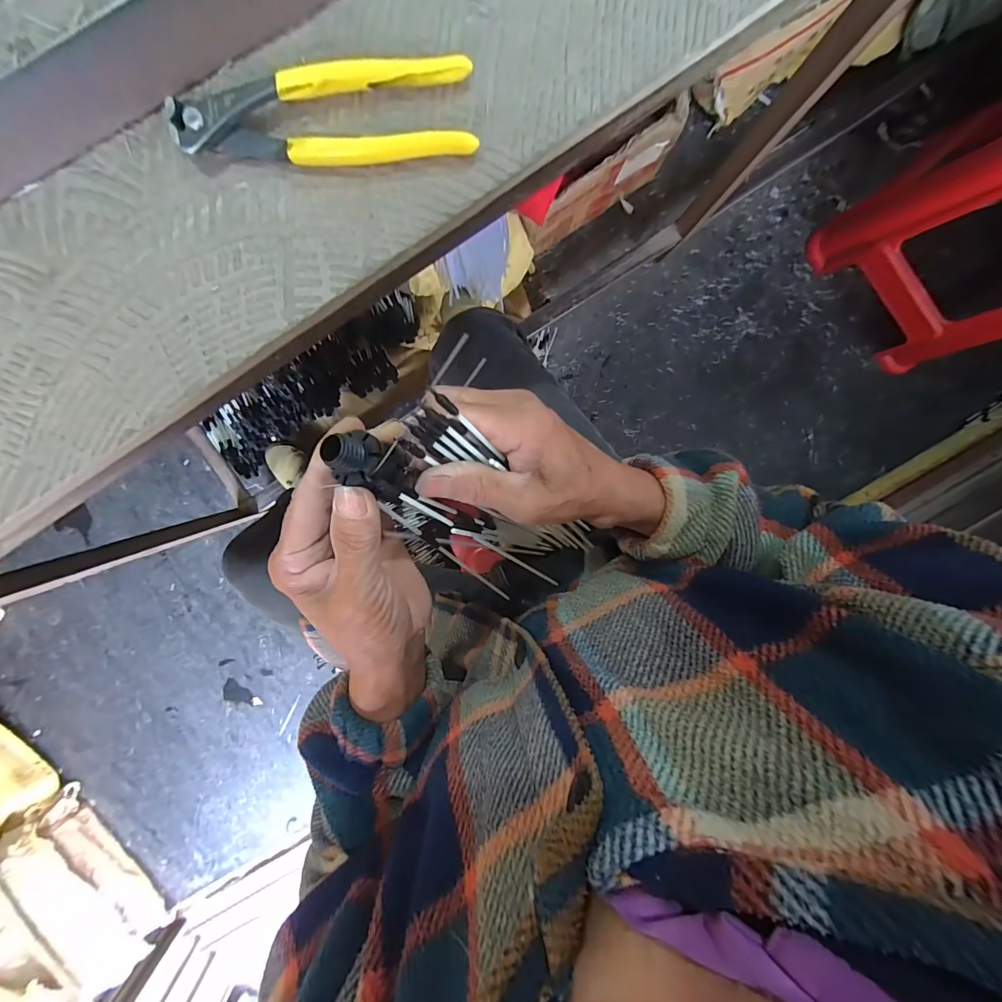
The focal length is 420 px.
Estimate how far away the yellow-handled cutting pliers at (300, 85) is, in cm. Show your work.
Edge pixels: (164, 102), (467, 79)
Real span across the view ≈ 17.0 cm
Apparent span = √((467 - 164)² + (102 - 79)²) = 304 px
Depth = focal length · real span / apparent span = 420 · 17.0 / 304 = 23.5 cm
